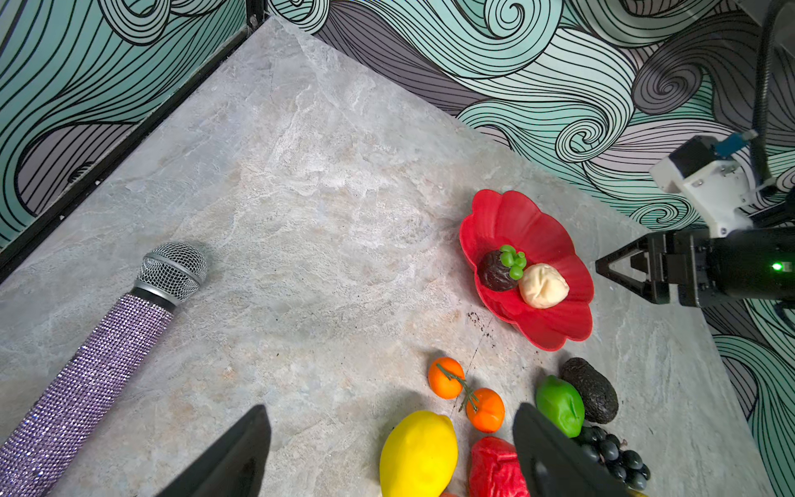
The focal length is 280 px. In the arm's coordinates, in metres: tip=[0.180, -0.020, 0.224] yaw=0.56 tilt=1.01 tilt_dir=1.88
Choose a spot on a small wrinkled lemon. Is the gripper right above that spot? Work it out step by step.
Small wrinkled lemon: at (420, 447)
Going straight down, the gripper lands at: (306, 418)
Error right in the image ≈ 0.097 m
Error up in the image ≈ -0.023 m
Image right, in the arm's axes = (cos(yaw), sin(yaw)) = (cos(0.56), sin(0.56)) = (0.847, 0.531)
Image up, in the arm's axes = (-sin(yaw), cos(yaw)) = (-0.531, 0.847)
Move = error right · image right + error up · image up = 0.097 · (0.847, 0.531) + (-0.023) · (-0.531, 0.847) = (0.094, 0.032) m
New position = tip + move = (0.180, -0.020) + (0.094, 0.032) = (0.274, 0.012) m
Distance to move = √(0.094² + 0.032²) = 0.099 m
Lined up (within 0.02 m)? 0.099 ≥ 0.02, so no
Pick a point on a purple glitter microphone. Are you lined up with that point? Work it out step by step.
Purple glitter microphone: at (125, 334)
Going straight down, the gripper lands at: (306, 418)
Error right in the image ≈ -0.152 m
Error up in the image ≈ 0.056 m
Image right, in the arm's axes = (cos(yaw), sin(yaw)) = (cos(0.56), sin(0.56)) = (0.847, 0.531)
Image up, in the arm's axes = (-sin(yaw), cos(yaw)) = (-0.531, 0.847)
Move = error right · image right + error up · image up = -0.152 · (0.847, 0.531) + 0.056 · (-0.531, 0.847) = (-0.158, -0.033) m
New position = tip + move = (0.180, -0.020) + (-0.158, -0.033) = (0.022, -0.053) m
Distance to move = √((-0.158)² + (-0.033)²) = 0.161 m
Lined up (within 0.02 m)? 0.161 ≥ 0.02, so no
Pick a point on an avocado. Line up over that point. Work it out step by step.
Avocado: at (597, 392)
Going straight down, the gripper lands at: (306, 418)
Error right in the image ≈ 0.364 m
Error up in the image ≈ 0.025 m
Image right, in the arm's axes = (cos(yaw), sin(yaw)) = (cos(0.56), sin(0.56)) = (0.847, 0.531)
Image up, in the arm's axes = (-sin(yaw), cos(yaw)) = (-0.531, 0.847)
Move = error right · image right + error up · image up = 0.364 · (0.847, 0.531) + 0.025 · (-0.531, 0.847) = (0.295, 0.214) m
New position = tip + move = (0.180, -0.020) + (0.295, 0.214) = (0.475, 0.194) m
Distance to move = √(0.295² + 0.214²) = 0.364 m
Lined up before moving (within 0.02 m)? 0.364 ≥ 0.02, so no
